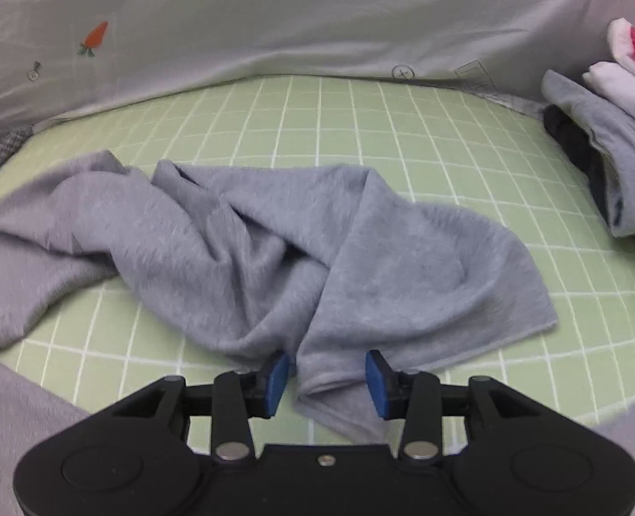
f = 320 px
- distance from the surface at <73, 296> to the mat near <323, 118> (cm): 28
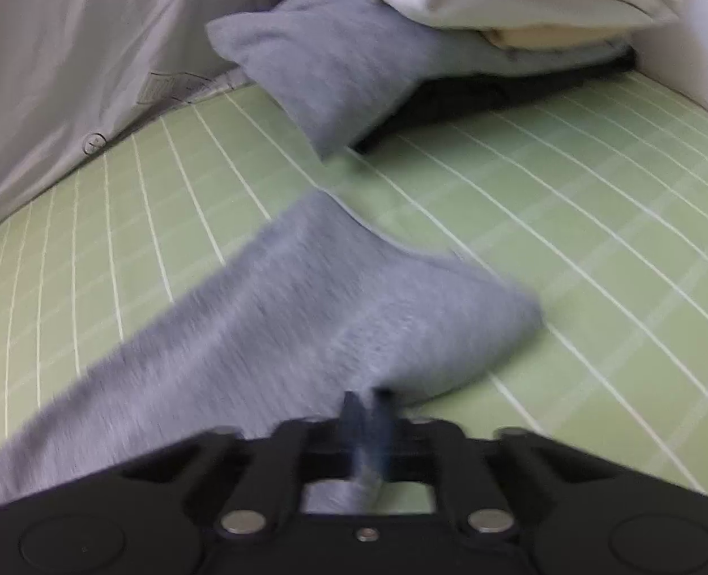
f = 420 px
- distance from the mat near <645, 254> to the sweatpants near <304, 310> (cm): 18
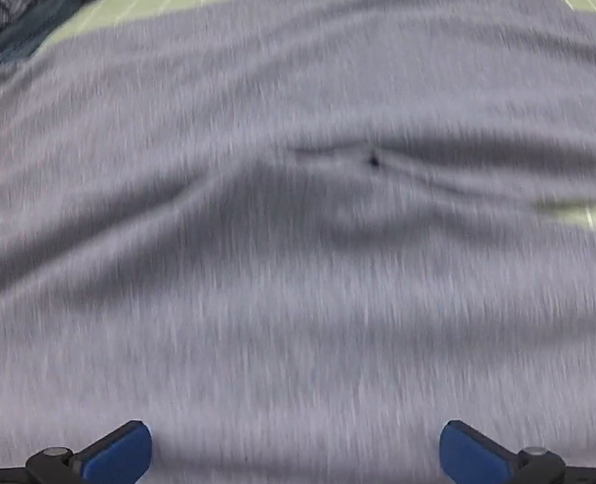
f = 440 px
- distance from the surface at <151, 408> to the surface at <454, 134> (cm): 19
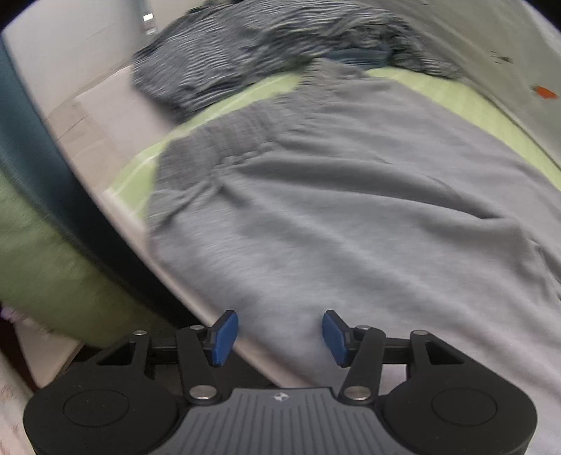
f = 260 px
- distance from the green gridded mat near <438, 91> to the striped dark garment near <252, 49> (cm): 32
